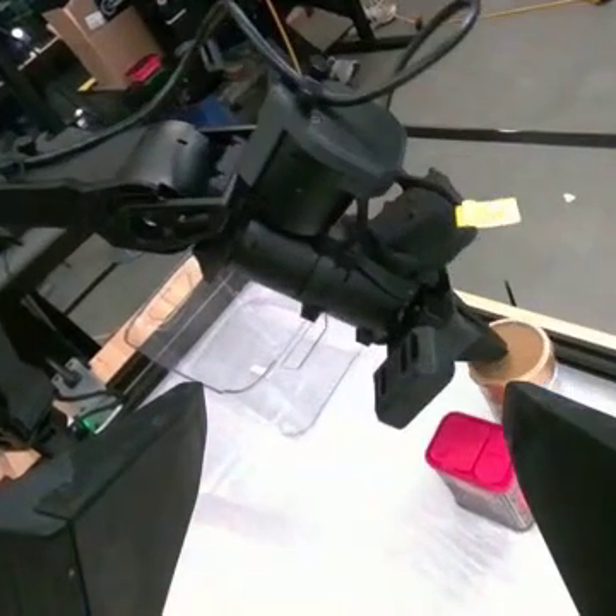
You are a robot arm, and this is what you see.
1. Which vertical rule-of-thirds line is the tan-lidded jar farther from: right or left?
left
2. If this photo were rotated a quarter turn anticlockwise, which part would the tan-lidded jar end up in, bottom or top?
top
